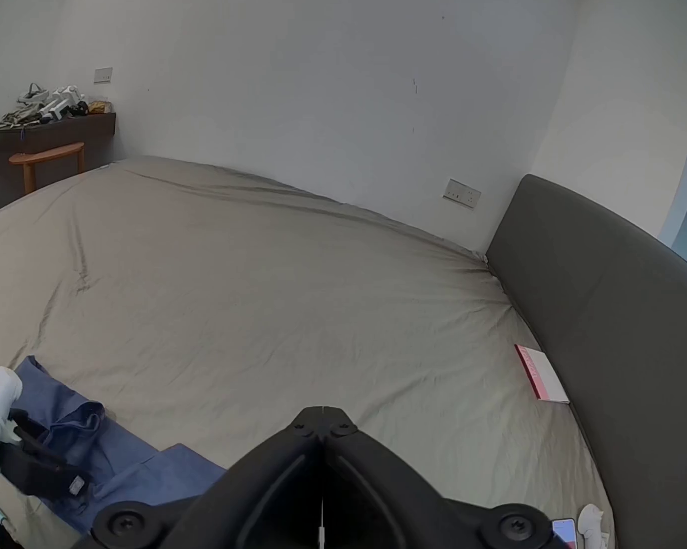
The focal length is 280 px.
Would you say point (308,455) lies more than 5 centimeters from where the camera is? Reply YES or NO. YES
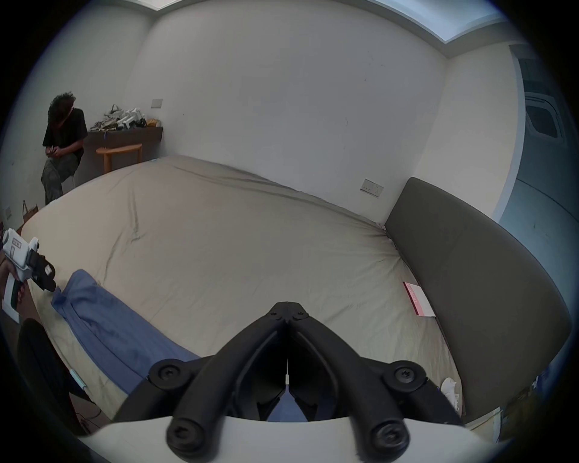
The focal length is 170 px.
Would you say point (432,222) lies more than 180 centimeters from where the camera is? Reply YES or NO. NO
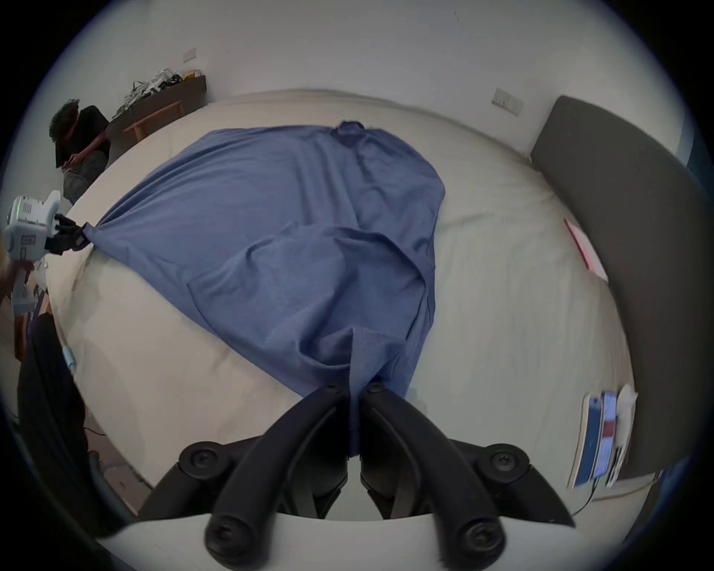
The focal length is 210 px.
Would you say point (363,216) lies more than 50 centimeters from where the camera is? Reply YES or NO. NO
